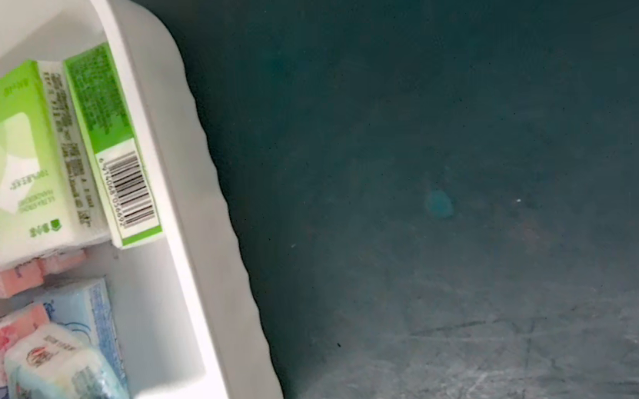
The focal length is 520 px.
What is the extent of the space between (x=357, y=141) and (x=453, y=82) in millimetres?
39

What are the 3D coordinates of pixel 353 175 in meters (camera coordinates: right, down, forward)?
(0.011, -0.009, 0.224)

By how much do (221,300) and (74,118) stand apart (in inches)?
3.83

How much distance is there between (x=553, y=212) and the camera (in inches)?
8.25

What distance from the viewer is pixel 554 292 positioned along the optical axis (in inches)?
8.35

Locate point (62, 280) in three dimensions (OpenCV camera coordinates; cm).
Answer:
(-13.8, 4.1, 25.6)

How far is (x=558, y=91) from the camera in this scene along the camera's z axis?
20.5 cm

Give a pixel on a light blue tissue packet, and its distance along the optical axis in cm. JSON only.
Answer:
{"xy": [76, 382], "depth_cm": 18.8}

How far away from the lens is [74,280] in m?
0.259

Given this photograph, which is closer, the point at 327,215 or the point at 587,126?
the point at 587,126

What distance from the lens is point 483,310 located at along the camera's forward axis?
0.715ft

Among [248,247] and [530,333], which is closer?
[530,333]

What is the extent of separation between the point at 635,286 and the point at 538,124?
5.9cm

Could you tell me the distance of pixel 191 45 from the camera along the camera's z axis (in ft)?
0.772

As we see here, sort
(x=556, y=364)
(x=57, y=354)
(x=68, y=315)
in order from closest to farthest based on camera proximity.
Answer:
1. (x=57, y=354)
2. (x=556, y=364)
3. (x=68, y=315)

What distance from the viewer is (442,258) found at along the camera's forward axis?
220 mm

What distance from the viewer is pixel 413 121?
217 mm

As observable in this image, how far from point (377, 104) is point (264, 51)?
52 millimetres
